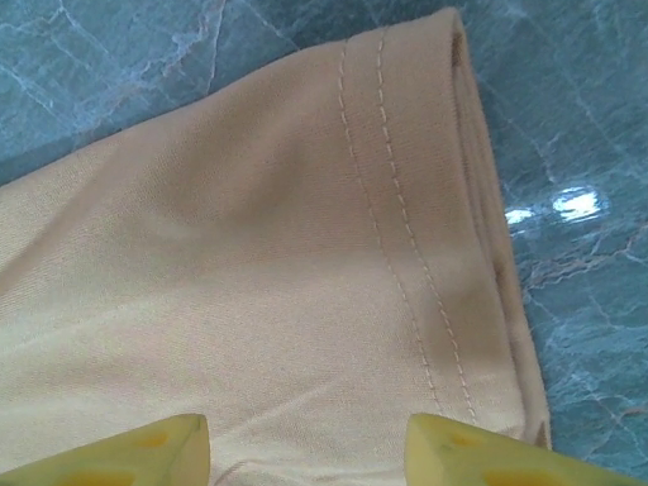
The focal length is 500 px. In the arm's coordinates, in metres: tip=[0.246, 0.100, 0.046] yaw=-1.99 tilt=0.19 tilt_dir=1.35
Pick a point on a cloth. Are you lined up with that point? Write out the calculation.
Cloth: at (276, 260)
Spot straight below the gripper: (324, 358)
Gap right in the picture ~ -0.010 m
Gap up in the picture ~ 0.025 m
Picture right, in the arm's axes = (cos(yaw), sin(yaw)) = (cos(-1.99), sin(-1.99)) = (-0.407, -0.913)
Picture up, in the arm's axes = (-sin(yaw), cos(yaw)) = (0.913, -0.407)
Move = gap right * picture right + gap up * picture up = -0.010 * (-0.407, -0.913) + 0.025 * (0.913, -0.407) = (0.027, -0.001) m
Goal = tip + move = (0.246, 0.100) + (0.027, -0.001) = (0.273, 0.099) m
Length of the move = sqrt(0.027**2 + (-0.001)**2) = 0.027 m
Lined up (within 0.02 m)? 0.027 >= 0.02, so no
